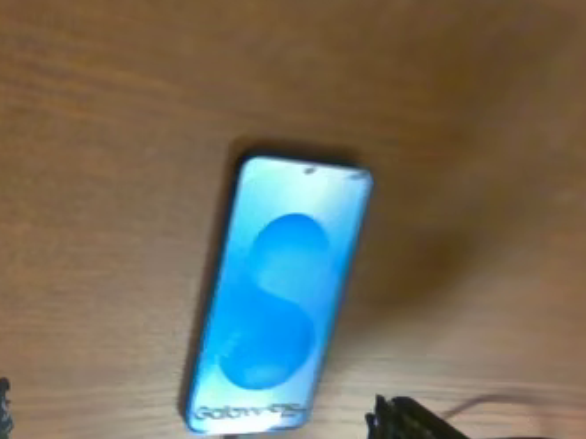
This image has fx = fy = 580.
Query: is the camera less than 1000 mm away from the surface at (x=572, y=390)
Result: yes
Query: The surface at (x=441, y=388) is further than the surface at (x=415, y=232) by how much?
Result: 54 mm farther.
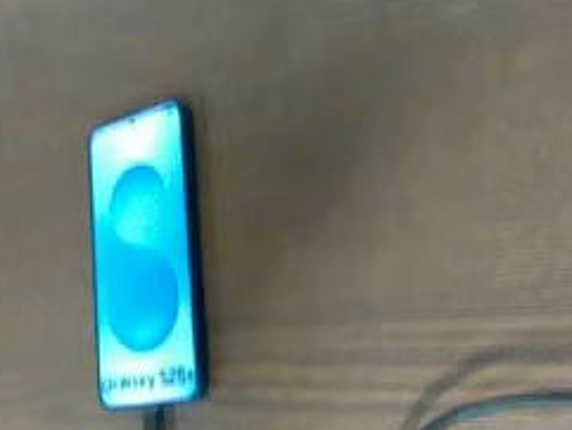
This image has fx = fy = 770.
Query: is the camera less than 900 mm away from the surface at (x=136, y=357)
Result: yes
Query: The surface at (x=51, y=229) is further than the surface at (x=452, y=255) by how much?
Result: 159 mm farther.
